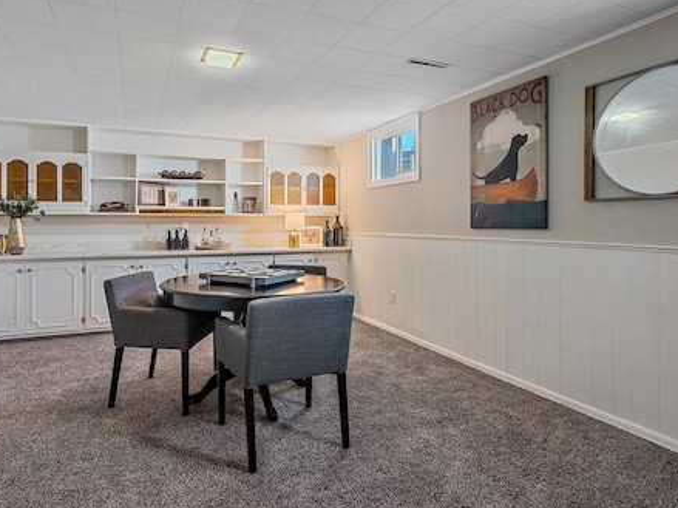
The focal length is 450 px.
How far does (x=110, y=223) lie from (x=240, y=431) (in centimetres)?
357

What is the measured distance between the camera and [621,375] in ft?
8.93

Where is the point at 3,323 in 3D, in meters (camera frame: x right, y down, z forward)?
(-3.21, 0.66, 4.04)

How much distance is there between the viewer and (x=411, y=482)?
6.71 feet

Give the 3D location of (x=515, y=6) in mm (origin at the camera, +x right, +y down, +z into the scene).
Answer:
(896, -1276, 2346)

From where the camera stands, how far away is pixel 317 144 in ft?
19.5

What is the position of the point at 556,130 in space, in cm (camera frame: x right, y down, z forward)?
(143, -82, 308)

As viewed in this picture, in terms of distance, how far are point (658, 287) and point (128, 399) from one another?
316 cm

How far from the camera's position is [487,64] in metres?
3.17

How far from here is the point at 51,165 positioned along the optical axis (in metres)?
4.47

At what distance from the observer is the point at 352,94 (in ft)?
12.5

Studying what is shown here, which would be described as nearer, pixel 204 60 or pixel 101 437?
pixel 101 437

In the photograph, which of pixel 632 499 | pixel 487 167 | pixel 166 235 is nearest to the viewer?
pixel 632 499

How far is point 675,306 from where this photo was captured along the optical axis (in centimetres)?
248

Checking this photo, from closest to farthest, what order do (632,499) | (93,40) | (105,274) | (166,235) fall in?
(632,499)
(93,40)
(105,274)
(166,235)

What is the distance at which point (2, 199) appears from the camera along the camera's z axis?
14.0 feet

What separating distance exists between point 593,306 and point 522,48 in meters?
1.66

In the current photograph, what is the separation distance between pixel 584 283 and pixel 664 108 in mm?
1056

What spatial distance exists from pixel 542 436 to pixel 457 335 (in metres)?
1.41

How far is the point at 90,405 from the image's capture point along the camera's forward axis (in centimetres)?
272

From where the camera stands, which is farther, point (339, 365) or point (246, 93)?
point (246, 93)

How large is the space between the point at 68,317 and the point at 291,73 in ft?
10.7

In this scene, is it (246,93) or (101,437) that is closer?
(101,437)
